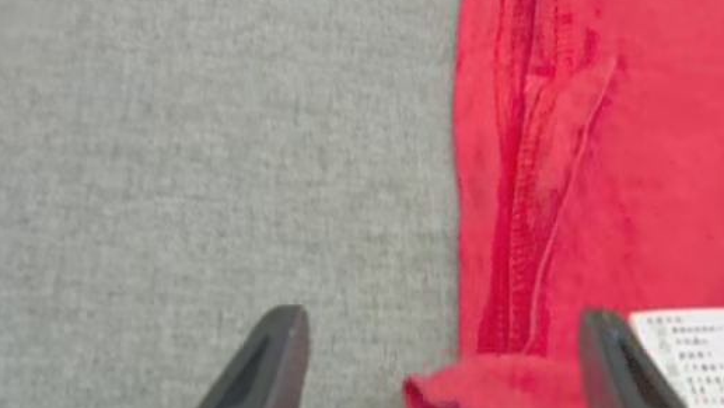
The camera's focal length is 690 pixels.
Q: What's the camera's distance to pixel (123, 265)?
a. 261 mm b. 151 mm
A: b
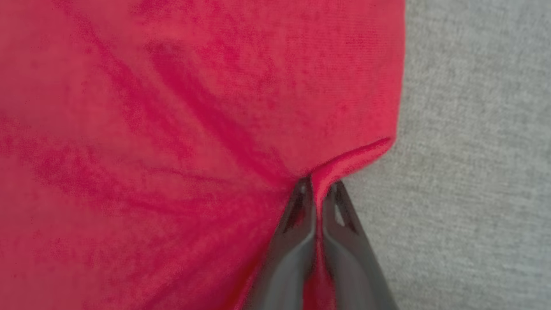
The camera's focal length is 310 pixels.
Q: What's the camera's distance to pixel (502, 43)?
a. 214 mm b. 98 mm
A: b
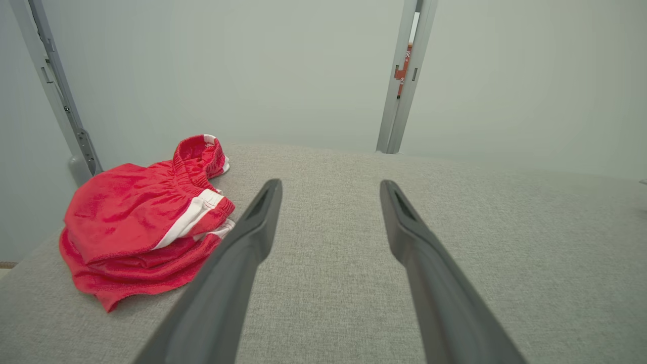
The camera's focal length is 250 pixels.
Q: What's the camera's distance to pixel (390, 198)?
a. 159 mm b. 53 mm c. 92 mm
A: c
